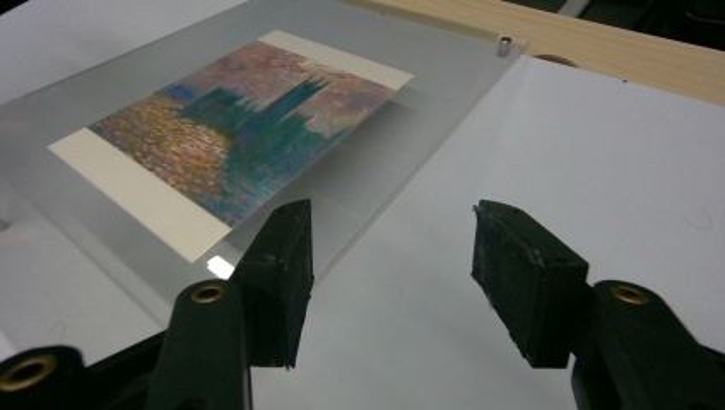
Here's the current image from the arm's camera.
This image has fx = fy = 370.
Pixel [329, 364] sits 0.179 m from the camera.
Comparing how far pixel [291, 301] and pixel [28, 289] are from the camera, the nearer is pixel [291, 301].
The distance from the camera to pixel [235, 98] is 0.235 m.
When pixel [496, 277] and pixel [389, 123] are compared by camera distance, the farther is pixel [389, 123].
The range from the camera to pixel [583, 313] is 0.070 m.
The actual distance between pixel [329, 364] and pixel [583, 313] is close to 0.135 m.
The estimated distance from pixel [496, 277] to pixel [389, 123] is 0.189 m.
